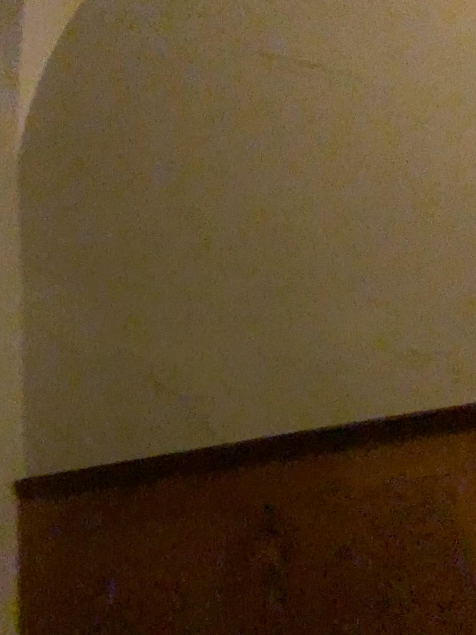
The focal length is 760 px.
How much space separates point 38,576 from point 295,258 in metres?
1.25

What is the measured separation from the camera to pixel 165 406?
233cm

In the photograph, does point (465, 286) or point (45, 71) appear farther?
point (45, 71)

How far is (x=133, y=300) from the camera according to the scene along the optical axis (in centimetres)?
248

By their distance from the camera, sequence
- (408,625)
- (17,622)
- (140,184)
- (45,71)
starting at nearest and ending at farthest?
(408,625) < (17,622) < (140,184) < (45,71)

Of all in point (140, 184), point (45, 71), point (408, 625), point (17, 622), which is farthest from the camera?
point (45, 71)

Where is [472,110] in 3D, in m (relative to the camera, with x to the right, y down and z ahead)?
(0.74, -0.65, 2.45)

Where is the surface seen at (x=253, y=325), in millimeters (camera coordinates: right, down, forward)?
(49, 26, 2357)

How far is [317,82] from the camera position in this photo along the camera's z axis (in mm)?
2632

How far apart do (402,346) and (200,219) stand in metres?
0.80

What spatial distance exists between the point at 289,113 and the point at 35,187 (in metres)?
0.95

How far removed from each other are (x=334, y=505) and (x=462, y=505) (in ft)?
1.08

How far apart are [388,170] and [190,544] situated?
1.31 metres

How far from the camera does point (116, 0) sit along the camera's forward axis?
118 inches

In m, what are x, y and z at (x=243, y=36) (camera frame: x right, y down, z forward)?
(0.02, -1.02, 2.78)

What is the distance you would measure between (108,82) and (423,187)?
4.09 ft

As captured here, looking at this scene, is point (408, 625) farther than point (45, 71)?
No

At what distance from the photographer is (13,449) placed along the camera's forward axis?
231cm

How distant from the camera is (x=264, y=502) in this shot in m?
2.12

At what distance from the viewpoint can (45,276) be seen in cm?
260

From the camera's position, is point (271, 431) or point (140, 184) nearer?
point (271, 431)

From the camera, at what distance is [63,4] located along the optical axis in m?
2.96

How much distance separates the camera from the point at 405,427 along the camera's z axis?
2103mm
